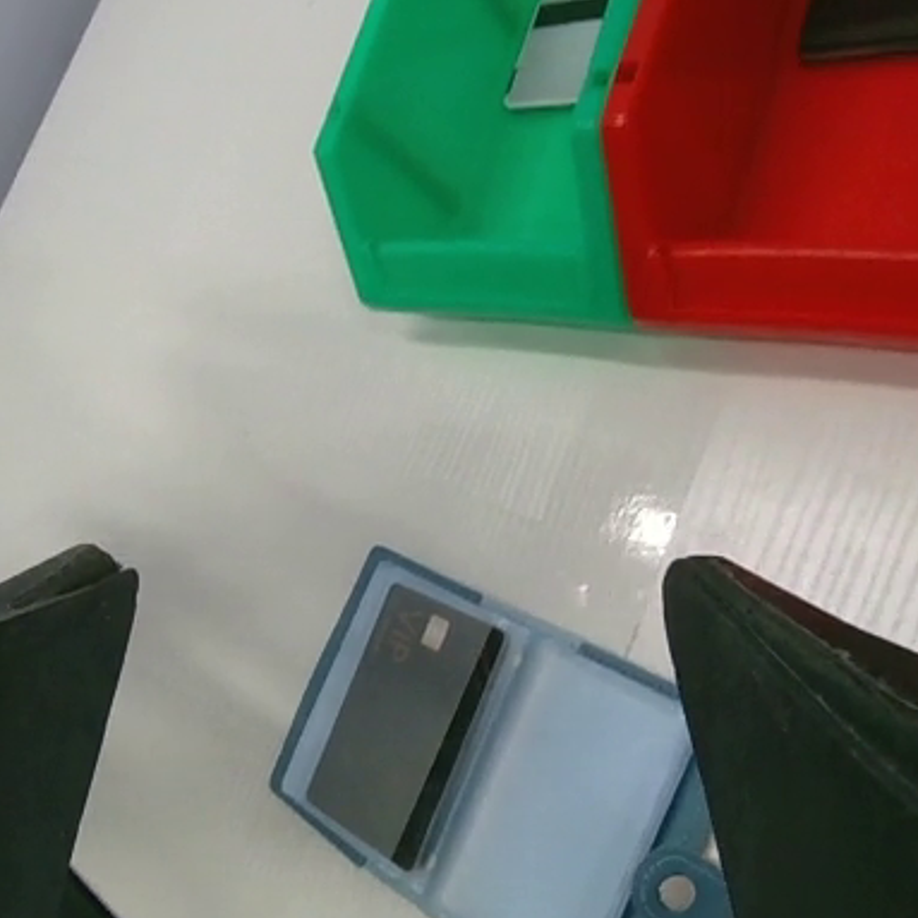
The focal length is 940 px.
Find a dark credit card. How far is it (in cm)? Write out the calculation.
Position in the image: (408, 710)
Edge pixels: (357, 837), (451, 608)
Size in pixels = sqrt((451 - 357)**2 + (837 - 608)**2) = 248 px
Physical size ~ 8.5 cm
Distance = focal length * physical size / size in pixels = 940 * 8.5 / 248 = 32.2 cm
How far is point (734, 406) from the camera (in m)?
0.303
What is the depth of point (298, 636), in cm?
38.0
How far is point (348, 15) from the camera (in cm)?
50.7
